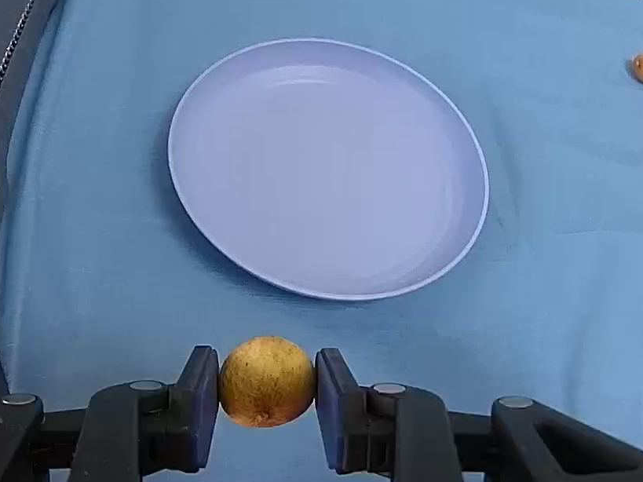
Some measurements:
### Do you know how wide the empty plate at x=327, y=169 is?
0.200m.

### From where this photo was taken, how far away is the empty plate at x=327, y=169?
0.370m.

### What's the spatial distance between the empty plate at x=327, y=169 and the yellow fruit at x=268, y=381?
0.252m.

